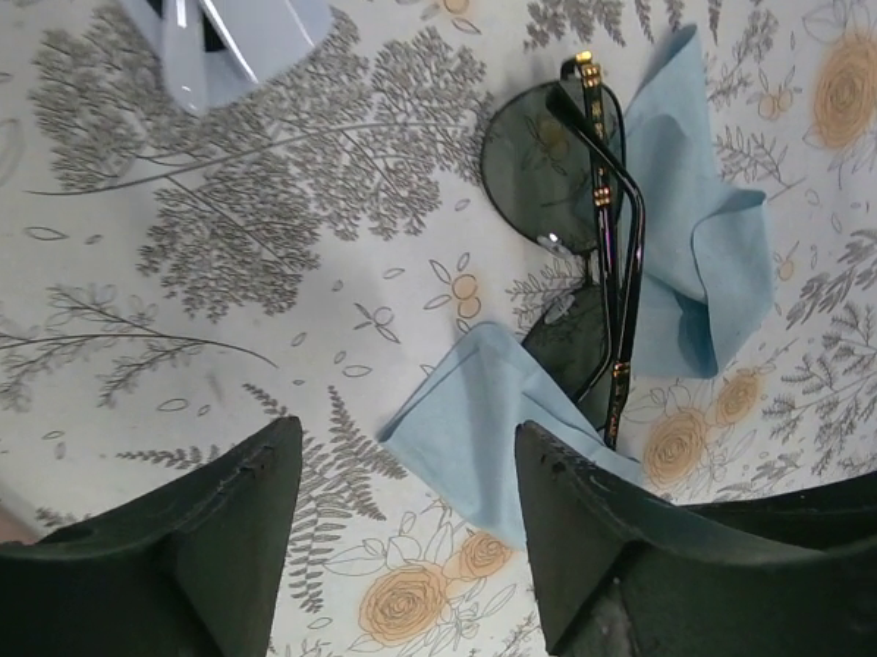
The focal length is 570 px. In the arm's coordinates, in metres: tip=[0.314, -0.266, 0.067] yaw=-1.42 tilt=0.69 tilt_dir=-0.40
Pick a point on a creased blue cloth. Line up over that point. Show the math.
Creased blue cloth: pixel (709, 279)
Where the gripper would land: (345, 371)
Gap right in the image ~ 0.151 m
Gap up in the image ~ 0.027 m
Image right, in the arm's axes = (cos(yaw), sin(yaw)) = (cos(-1.42), sin(-1.42)) = (0.150, -0.989)
Image up, in the arm's axes = (-sin(yaw), cos(yaw)) = (0.989, 0.150)
Move = gap right * image right + gap up * image up = 0.151 * (0.150, -0.989) + 0.027 * (0.989, 0.150) = (0.049, -0.145) m
Goal = tip + move = (0.314, -0.266) + (0.049, -0.145) = (0.363, -0.411) m
Length of the move = sqrt(0.049**2 + (-0.145)**2) = 0.153 m
Lined up already (within 0.02 m)? 0.153 >= 0.02, so no
